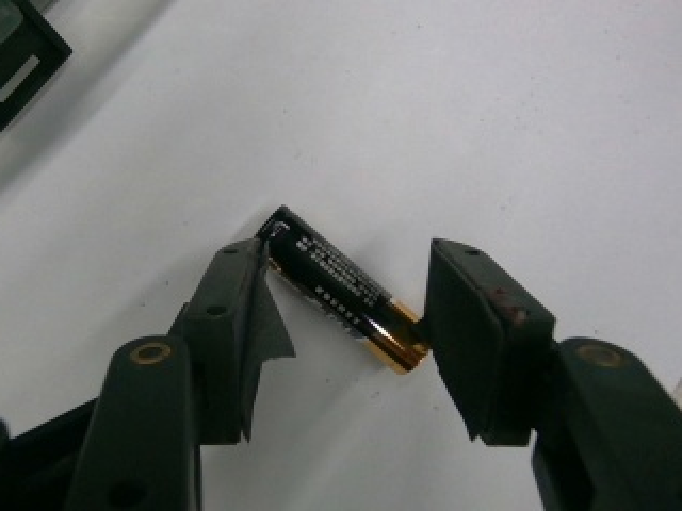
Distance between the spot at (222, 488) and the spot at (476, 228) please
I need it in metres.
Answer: 0.09 m
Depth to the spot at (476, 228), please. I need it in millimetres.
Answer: 129 mm
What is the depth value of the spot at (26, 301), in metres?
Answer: 0.10 m
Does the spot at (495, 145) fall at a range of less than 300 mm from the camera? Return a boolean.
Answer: true
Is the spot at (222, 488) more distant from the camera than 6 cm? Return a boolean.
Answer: true
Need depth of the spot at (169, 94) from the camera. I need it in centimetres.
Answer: 11 cm
